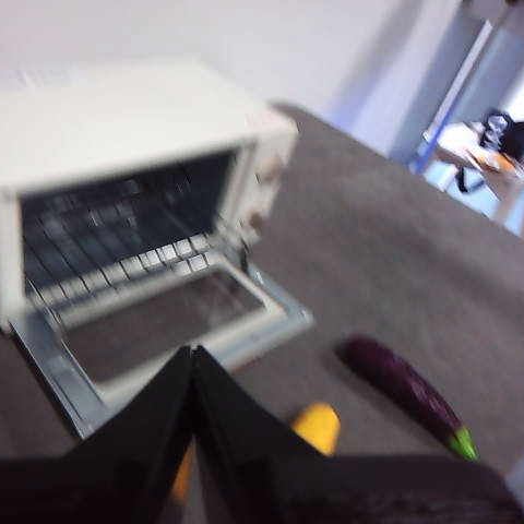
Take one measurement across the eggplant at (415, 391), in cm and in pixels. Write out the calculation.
Physical size ~ 4.1 cm
Endpoints: (402, 408), (425, 380)
Size in pixels = sqrt((425 - 402)**2 + (408 - 380)**2) = 36 px
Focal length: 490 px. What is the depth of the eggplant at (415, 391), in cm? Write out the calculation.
Depth = focal length * physical size / size in pixels = 490 * 4.1 / 36 = 55.8 cm
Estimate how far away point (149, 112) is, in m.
0.529
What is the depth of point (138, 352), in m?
0.548
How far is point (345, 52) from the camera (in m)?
1.240
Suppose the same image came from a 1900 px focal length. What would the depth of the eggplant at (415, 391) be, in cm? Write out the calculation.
Depth = focal length * physical size / size in pixels = 1900 * 4.1 / 36 = 216.4 cm
